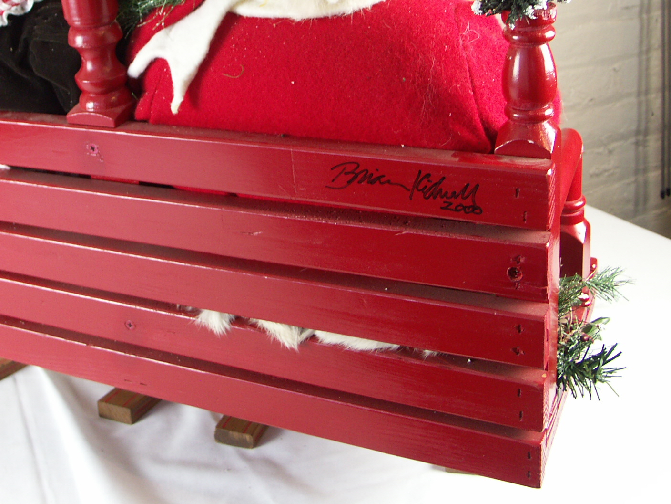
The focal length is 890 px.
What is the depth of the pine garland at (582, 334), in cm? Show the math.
Opposite edges: (595, 271), (590, 398)
Actual span ≈ 9.9 cm
Span in pixels = √((595 − 590)² + (398 − 271)²) = 127 px
Depth = focal length × actual span / span in pixels = 890 × 9.9 / 127 = 69.4 cm
